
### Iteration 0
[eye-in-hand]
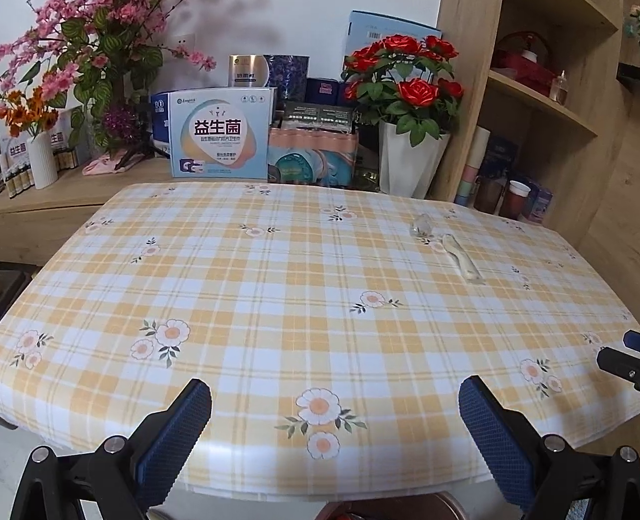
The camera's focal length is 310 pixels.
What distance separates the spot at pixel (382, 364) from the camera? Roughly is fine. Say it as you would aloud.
Two hundred ninety-five millimetres
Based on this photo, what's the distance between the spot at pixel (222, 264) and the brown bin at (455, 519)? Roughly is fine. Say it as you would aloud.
Five hundred thirty-three millimetres

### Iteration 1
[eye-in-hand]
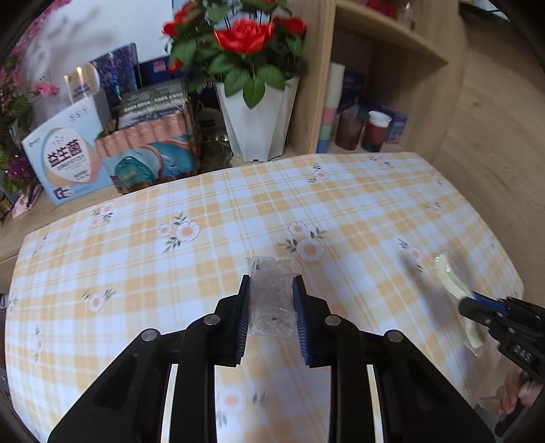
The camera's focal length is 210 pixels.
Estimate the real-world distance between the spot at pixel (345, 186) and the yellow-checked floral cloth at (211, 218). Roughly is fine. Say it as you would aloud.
Two hundred forty-five millimetres
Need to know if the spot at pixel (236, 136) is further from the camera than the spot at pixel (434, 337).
Yes
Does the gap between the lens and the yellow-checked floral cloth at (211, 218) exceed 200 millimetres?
Yes
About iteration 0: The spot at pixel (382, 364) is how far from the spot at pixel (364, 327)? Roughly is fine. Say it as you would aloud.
Fifty-three millimetres
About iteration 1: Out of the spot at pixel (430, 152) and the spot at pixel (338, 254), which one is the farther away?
The spot at pixel (430, 152)
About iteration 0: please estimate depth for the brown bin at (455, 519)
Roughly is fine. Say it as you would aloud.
Three hundred eighteen millimetres
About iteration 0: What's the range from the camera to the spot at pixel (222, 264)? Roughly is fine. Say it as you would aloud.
Four hundred five millimetres
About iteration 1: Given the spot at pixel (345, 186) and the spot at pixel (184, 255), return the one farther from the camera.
The spot at pixel (345, 186)
